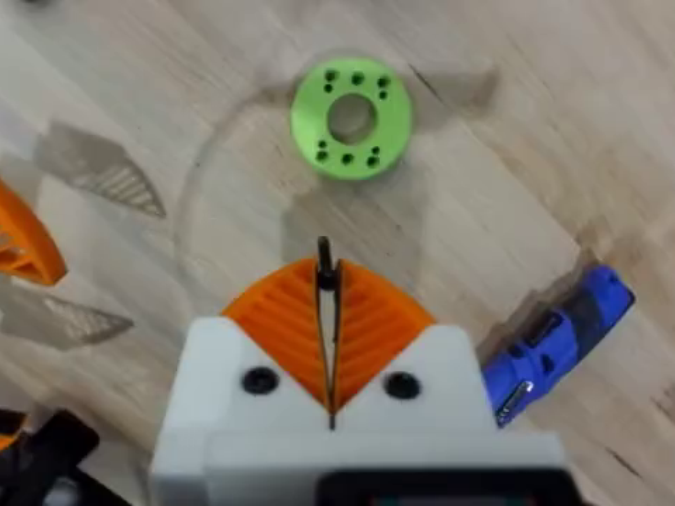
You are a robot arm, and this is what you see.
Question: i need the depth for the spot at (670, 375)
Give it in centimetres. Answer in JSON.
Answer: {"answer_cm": 48.0}

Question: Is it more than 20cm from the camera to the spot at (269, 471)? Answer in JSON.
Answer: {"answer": false}

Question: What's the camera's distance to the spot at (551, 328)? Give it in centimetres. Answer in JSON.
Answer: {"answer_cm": 42.2}

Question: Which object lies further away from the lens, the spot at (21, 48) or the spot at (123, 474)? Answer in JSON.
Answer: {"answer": "spot at (123, 474)"}

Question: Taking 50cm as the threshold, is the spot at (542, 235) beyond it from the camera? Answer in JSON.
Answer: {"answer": false}

